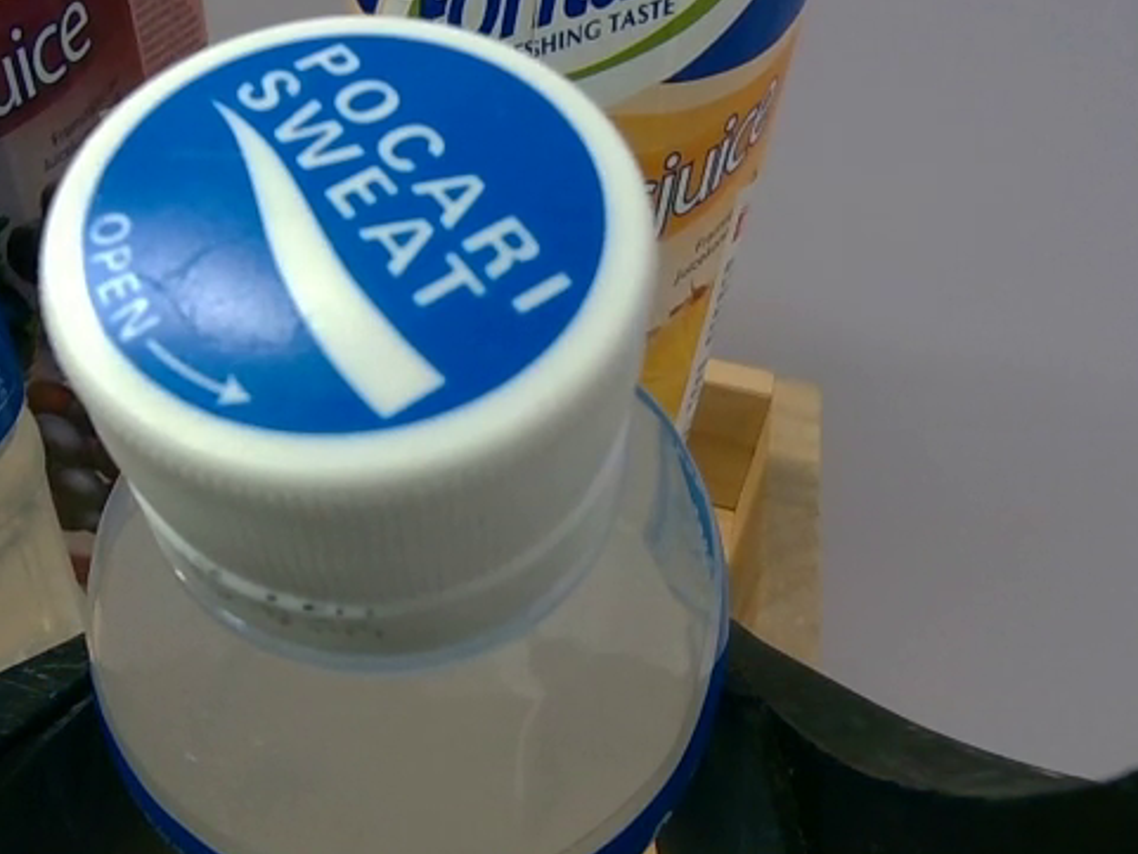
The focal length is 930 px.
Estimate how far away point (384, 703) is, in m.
0.08
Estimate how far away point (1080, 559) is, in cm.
40.2
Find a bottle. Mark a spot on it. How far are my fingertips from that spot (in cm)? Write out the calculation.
Where the fingertips would meet: pixel (429, 579), depth ~ 14.9 cm
Bottle: pixel (410, 620), depth ~ 7.2 cm
Ahead = object depth - fingertip depth = 7.2 - 14.9 = -7.7 cm
Right of the fingertips ~ 0.1 cm
Down from the fingertips ~ -0.6 cm
Straight-line distance = sqrt(ahead**2 + right**2 + down**2) = sqrt((-7.7)**2 + 0.1**2 + (-0.6)**2) = 7.7 cm
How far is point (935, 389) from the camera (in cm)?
38.0
